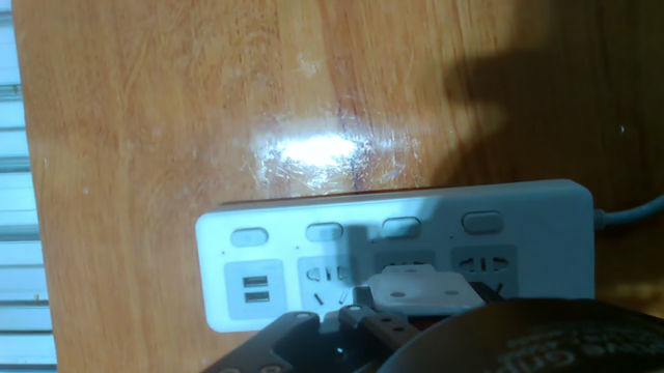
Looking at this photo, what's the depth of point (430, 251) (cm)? 25.3 cm
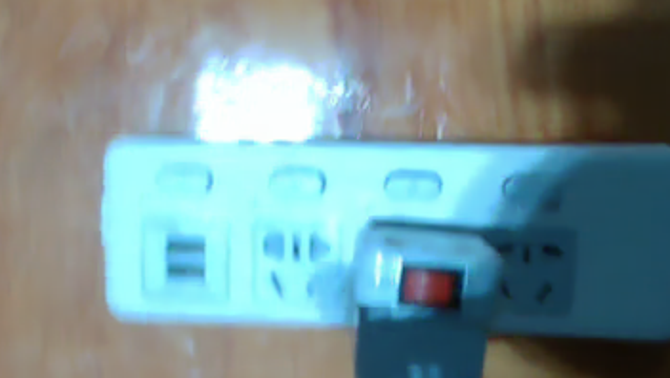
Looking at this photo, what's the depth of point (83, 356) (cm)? 35.8 cm
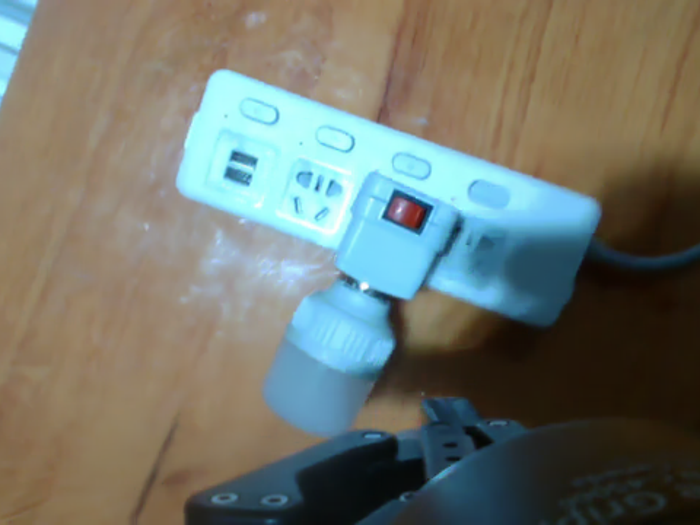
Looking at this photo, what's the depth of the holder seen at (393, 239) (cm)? 28.0 cm
